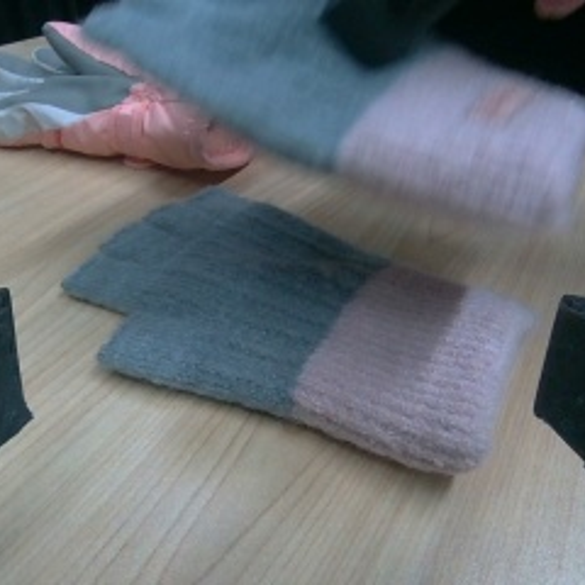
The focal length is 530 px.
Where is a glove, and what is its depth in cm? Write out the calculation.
Location: (281, 325)
Edges: (95, 257), (506, 388)
Size in the image = √((506 - 95)² + (388 - 257)²) = 431 px
Real size ≈ 15.4 cm
Depth = focal length × real size / size in the image = 530 × 15.4 / 431 = 18.9 cm
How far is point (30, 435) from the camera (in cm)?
15.6
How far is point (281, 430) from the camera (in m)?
0.158
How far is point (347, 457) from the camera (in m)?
0.150
